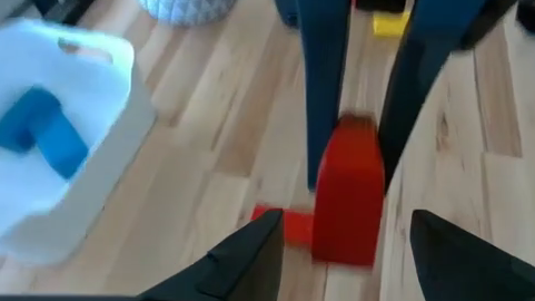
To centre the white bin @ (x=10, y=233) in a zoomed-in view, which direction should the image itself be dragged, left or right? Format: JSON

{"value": "right"}

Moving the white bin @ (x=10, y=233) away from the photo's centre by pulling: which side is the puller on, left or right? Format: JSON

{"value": "left"}

